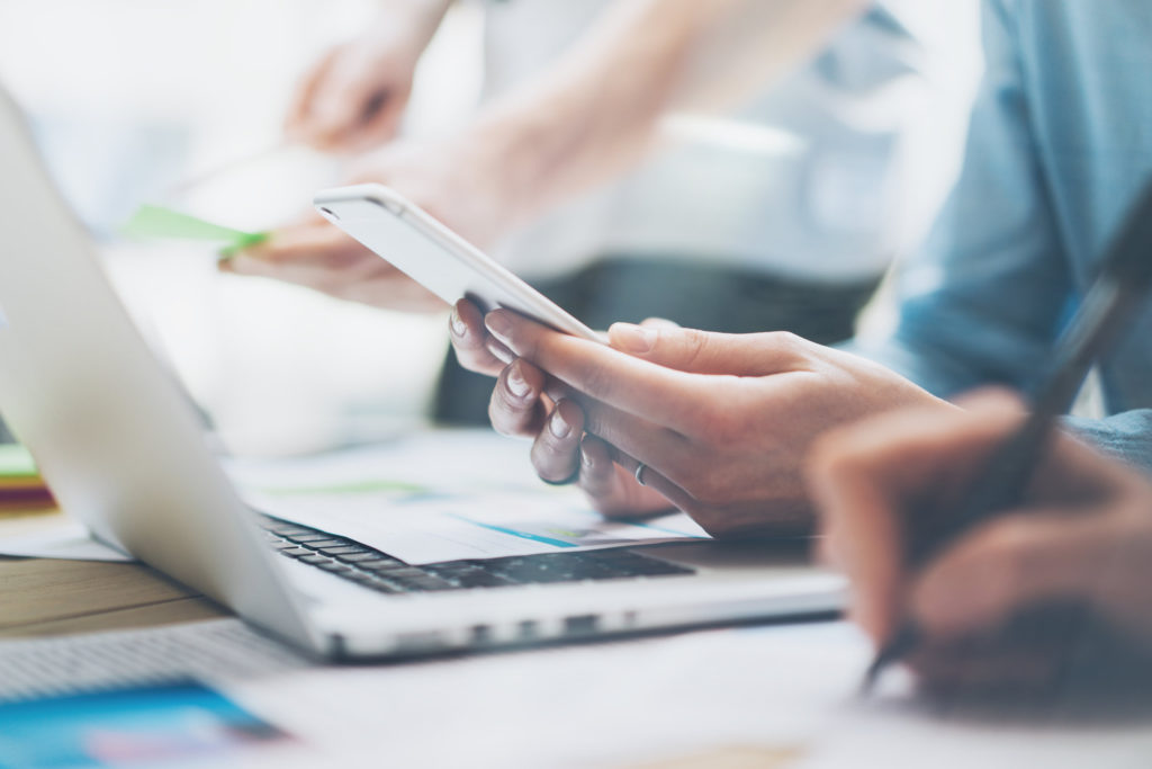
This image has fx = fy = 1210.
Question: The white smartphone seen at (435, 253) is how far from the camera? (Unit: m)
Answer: Depth: 0.475 m.

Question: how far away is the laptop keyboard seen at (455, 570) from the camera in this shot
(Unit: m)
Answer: It's roughly 0.443 m from the lens.

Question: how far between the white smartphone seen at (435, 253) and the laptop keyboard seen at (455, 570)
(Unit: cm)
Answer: Around 12.4 cm, point to point.

